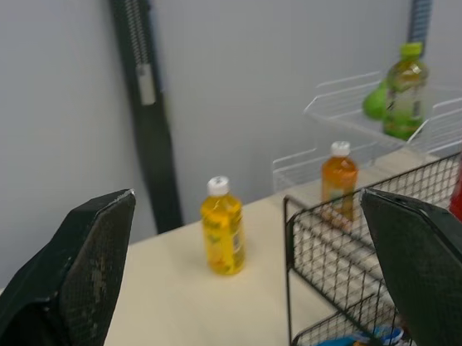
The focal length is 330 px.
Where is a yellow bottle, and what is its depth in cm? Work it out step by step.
Location: (224, 238)
Edges: (218, 176), (226, 274)
Apparent span = √((226 − 218)² + (274 − 176)²) = 98 px
Real span ≈ 15.4 cm
Distance from the camera = focal length × real span / apparent span = 330 × 15.4 / 98 = 51.9 cm
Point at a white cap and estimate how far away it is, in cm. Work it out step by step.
Location: (218, 184)
Edges: (207, 186), (228, 186)
Apparent span = 228 − 207 = 21 px
Real span ≈ 3.0 cm
Distance from the camera = focal length × real span / apparent span = 330 × 3.0 / 21 = 47.1 cm
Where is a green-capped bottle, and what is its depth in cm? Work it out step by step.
Location: (408, 74)
Edges: (401, 138), (410, 43)
Apparent span = √((410 − 401)² + (138 − 43)²) = 95 px
Real span ≈ 14.8 cm
Distance from the camera = focal length × real span / apparent span = 330 × 14.8 / 95 = 51.4 cm
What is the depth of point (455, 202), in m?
0.312
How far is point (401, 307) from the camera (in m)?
0.080
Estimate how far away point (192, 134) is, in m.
0.754
